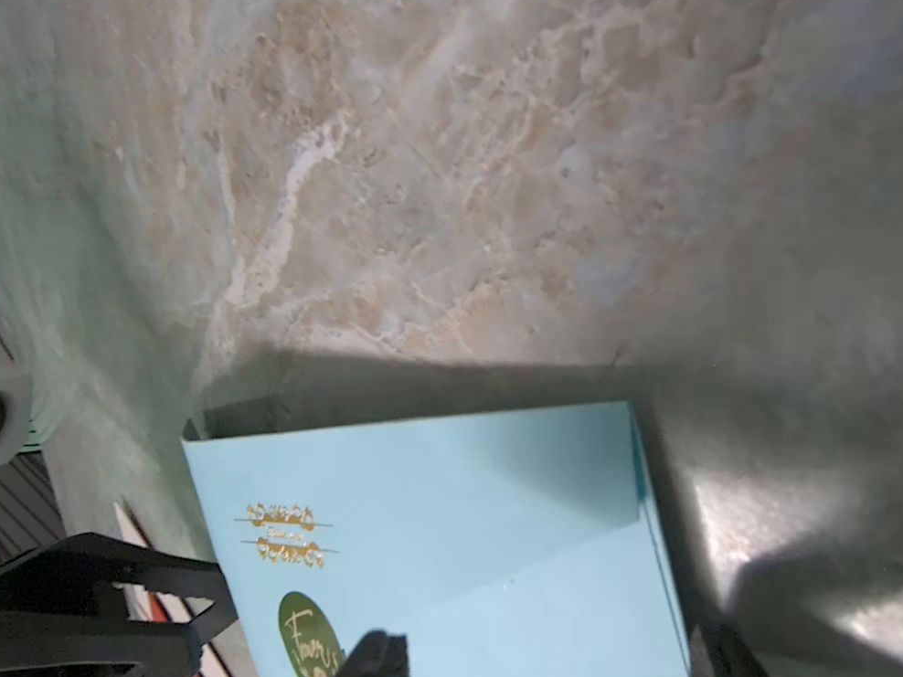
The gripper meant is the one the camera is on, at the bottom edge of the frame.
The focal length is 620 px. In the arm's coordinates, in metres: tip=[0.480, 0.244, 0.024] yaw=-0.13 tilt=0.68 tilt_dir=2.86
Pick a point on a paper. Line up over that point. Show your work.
Paper: at (496, 528)
Spot straight below the gripper: (599, 593)
Gap right in the picture: about -0.024 m
Gap up in the picture: about 0.001 m
Picture right, in the arm's axes = (cos(yaw), sin(yaw)) = (cos(-0.13), sin(-0.13)) = (0.992, -0.130)
Picture up, in the arm's axes = (-sin(yaw), cos(yaw)) = (0.130, 0.992)
Move = gap right * picture right + gap up * picture up = -0.024 * (0.992, -0.130) + 0.001 * (0.130, 0.992) = (-0.024, 0.004) m
Goal = tip + move = (0.480, 0.244) + (-0.024, 0.004) = (0.456, 0.248) m
Length of the move = sqrt((-0.024)^2 + 0.004^2) = 0.024 m
Lined up before moving (within 0.02 m)? 0.024 >= 0.02, so no
